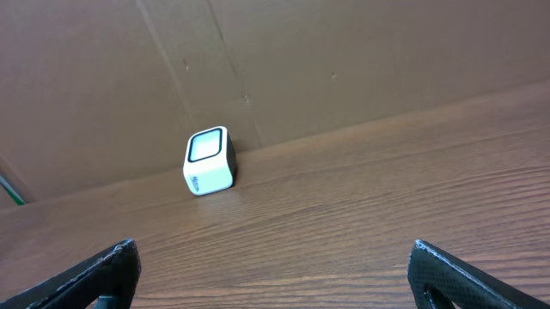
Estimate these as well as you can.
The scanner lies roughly 44.5 cm from the fingertips.
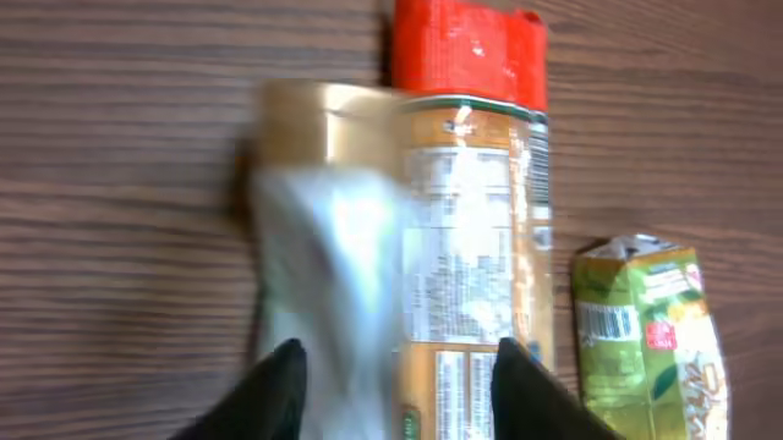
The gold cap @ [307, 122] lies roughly 8.4 cm from the fingertips.
